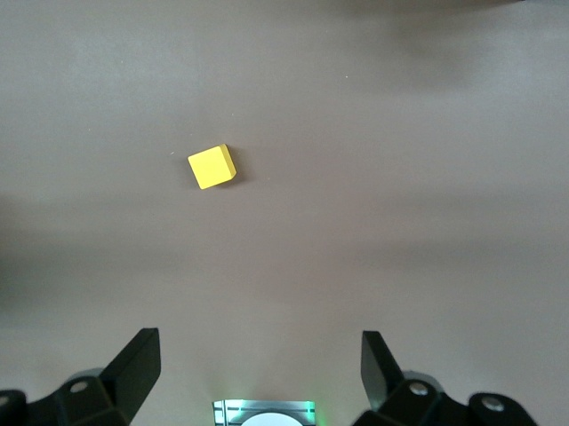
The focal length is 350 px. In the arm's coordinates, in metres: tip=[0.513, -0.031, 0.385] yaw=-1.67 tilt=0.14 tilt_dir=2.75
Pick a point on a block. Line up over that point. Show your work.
Block: pixel (212, 166)
Spot straight below the gripper: (287, 190)
Gap right in the picture ≈ -0.103 m
Gap up in the picture ≈ 0.044 m
Picture right, in the arm's axes = (cos(yaw), sin(yaw)) = (cos(-1.67), sin(-1.67)) = (-0.099, -0.995)
Picture up, in the arm's axes = (-sin(yaw), cos(yaw)) = (0.995, -0.099)
Move = gap right × picture right + gap up × picture up = -0.103 × (-0.099, -0.995) + 0.044 × (0.995, -0.099) = (0.054, 0.098) m
New position = tip + move = (0.513, -0.031) + (0.054, 0.098) = (0.567, 0.067) m
Distance to move = √(0.054² + 0.098²) = 0.112 m
Lined up before moving (within 0.02 m)? 0.112 ≥ 0.02, so no
